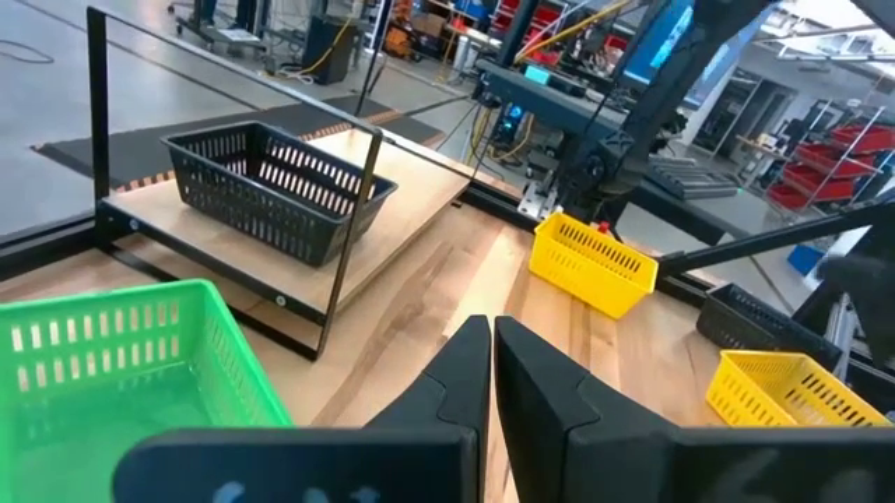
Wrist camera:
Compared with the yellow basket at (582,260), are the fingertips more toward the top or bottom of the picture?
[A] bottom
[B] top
A

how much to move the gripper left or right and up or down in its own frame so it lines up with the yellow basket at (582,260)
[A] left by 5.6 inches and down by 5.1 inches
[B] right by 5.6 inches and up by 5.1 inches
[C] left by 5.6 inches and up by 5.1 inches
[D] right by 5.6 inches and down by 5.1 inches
D

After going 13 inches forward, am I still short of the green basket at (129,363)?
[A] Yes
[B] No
B

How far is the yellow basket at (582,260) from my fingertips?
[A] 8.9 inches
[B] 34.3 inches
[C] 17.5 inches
C

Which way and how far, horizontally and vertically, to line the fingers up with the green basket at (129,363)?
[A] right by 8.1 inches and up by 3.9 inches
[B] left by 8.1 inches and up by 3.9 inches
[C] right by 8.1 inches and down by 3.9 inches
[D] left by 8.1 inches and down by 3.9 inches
D

